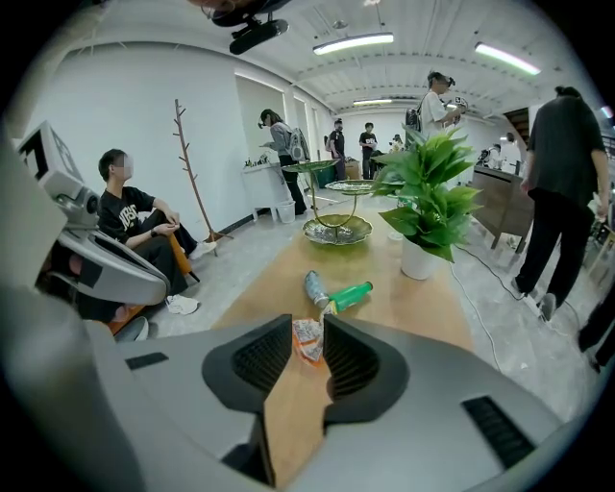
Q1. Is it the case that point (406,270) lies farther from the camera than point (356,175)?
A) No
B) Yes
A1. A

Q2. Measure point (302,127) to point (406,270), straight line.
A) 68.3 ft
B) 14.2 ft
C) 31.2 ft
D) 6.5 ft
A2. B

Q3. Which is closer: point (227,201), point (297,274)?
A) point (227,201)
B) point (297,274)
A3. B

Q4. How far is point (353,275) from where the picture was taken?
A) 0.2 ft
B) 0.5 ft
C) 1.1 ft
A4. C

